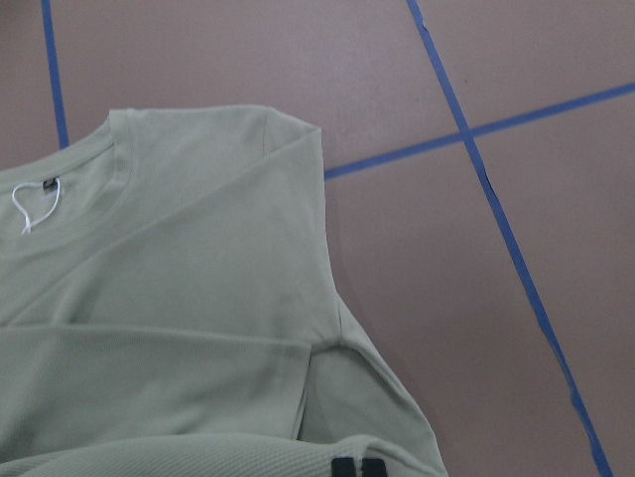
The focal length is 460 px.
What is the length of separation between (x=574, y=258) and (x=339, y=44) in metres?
0.32

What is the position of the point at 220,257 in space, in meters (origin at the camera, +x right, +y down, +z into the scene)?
(-0.091, 0.019, 0.425)

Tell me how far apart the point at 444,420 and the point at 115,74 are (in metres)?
0.48

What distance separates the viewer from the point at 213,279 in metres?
0.42

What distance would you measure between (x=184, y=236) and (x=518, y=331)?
31.5 cm

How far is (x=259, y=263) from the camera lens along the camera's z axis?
42.4 cm

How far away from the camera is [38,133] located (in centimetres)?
48.1

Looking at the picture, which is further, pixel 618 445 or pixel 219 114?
pixel 219 114

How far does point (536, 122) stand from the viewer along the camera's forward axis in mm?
457

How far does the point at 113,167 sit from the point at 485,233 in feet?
1.22

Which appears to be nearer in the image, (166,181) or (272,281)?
(272,281)

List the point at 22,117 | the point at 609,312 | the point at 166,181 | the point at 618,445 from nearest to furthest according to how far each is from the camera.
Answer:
the point at 618,445 < the point at 609,312 < the point at 166,181 < the point at 22,117

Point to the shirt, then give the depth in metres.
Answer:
[160,318], 0.413 metres

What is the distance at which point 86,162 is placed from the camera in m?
0.47

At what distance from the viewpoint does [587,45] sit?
0.48 meters

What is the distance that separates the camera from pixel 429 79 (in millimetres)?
476

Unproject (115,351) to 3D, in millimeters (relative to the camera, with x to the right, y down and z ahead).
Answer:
(-180, 101, 407)

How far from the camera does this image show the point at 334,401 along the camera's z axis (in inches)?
15.38
